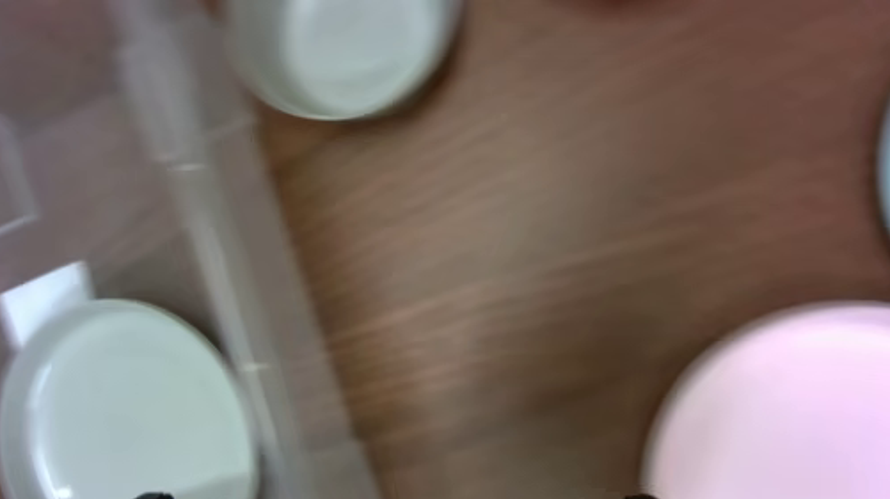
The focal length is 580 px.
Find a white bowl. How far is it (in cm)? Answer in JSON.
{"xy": [334, 55], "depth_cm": 33.8}
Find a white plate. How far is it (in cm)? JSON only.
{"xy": [121, 425], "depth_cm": 37.1}
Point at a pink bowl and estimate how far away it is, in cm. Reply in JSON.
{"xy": [805, 450], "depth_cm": 29.7}
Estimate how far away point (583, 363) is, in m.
0.320
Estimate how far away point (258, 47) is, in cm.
32.6
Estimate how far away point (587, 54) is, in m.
0.309
